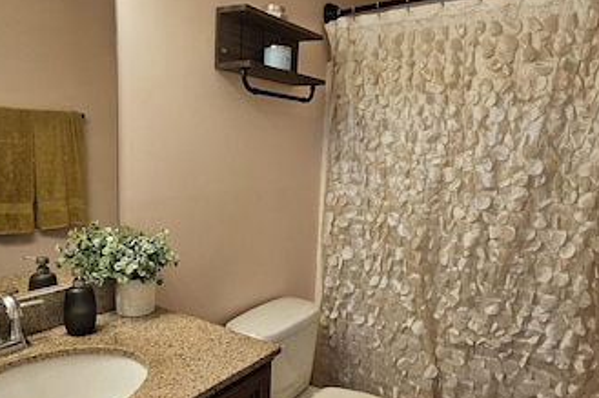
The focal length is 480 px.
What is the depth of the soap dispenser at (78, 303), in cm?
128.0
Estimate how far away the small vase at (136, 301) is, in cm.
141.8
